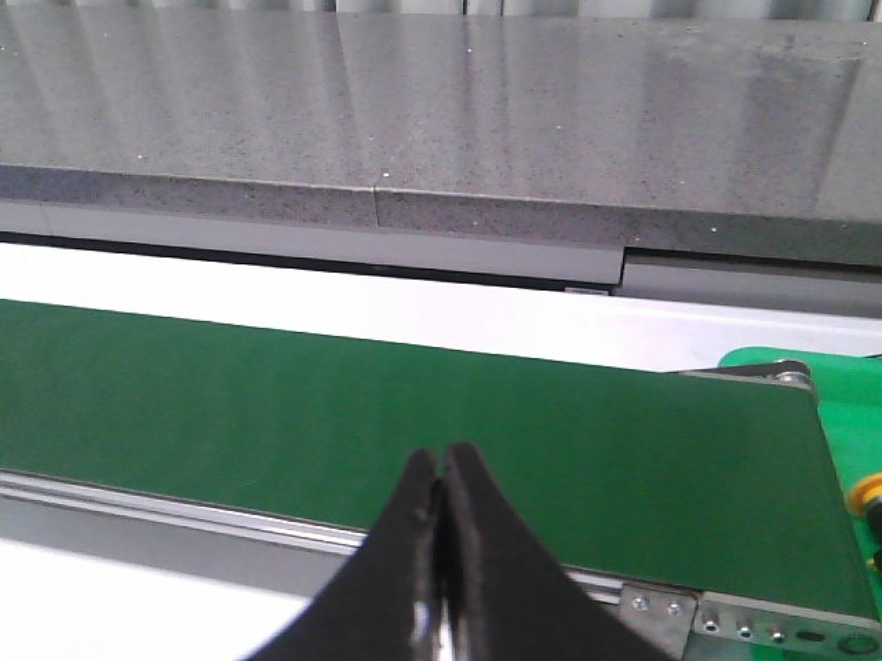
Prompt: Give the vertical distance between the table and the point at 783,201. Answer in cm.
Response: 9.4 cm

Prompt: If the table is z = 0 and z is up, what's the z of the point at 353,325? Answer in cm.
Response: 0.0 cm

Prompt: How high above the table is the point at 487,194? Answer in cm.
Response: 9.4 cm

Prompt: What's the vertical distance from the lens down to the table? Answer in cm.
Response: 35.9 cm

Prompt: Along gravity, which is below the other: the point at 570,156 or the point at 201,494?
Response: the point at 201,494

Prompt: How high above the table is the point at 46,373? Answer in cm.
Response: 6.8 cm

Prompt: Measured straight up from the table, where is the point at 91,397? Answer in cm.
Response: 6.9 cm

